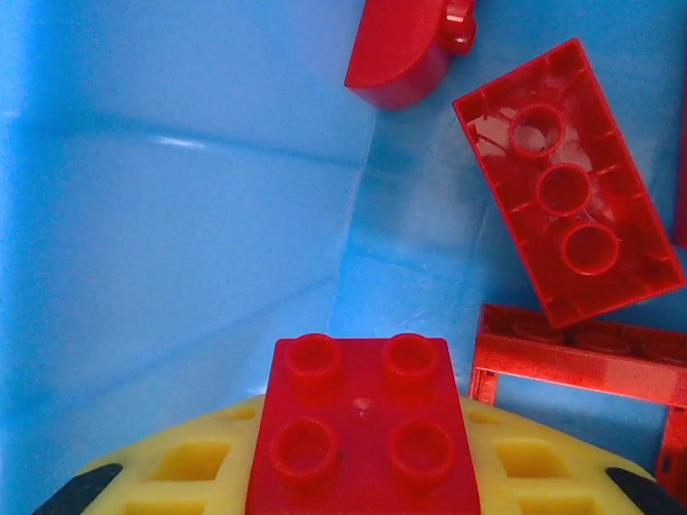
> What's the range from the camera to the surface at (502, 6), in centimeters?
Its depth is about 12.4 centimeters.
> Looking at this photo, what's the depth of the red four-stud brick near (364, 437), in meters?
0.058 meters, roughly.
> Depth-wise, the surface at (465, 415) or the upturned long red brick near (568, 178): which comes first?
The surface at (465, 415).
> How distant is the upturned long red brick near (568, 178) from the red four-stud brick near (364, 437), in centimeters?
Somewhere around 8.5 centimeters.
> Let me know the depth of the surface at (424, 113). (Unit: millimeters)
Its depth is about 137 millimeters.
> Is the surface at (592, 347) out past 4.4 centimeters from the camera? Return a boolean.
true
